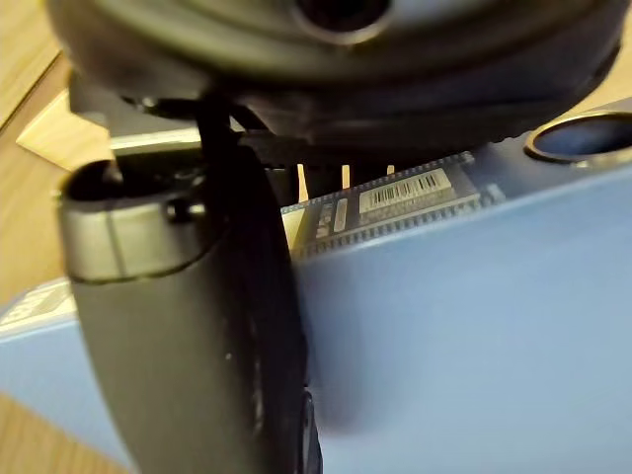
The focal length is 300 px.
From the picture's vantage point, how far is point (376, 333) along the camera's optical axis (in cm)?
8.0

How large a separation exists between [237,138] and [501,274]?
0.219ft

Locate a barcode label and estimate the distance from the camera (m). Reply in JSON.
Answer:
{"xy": [416, 191], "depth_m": 0.077}

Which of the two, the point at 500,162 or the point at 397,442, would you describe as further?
the point at 397,442

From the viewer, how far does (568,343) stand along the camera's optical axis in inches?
3.03

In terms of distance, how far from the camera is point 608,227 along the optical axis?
64 mm

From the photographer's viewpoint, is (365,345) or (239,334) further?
(365,345)

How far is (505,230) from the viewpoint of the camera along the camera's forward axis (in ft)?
0.21

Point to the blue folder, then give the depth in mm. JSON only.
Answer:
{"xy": [463, 326], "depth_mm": 76}

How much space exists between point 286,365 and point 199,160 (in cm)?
4.4

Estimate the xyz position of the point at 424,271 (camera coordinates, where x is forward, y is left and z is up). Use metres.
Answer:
(0.070, -0.024, -0.007)

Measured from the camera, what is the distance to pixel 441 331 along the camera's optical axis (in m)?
0.08

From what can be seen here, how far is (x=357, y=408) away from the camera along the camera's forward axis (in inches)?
3.68

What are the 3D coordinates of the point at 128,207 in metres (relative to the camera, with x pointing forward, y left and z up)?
(0.041, 0.026, 0.005)

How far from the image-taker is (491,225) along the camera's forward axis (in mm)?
64

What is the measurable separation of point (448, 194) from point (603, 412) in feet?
0.28

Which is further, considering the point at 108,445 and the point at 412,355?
the point at 108,445

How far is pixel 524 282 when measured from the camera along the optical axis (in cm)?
7.0

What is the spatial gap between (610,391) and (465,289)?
2.35 inches
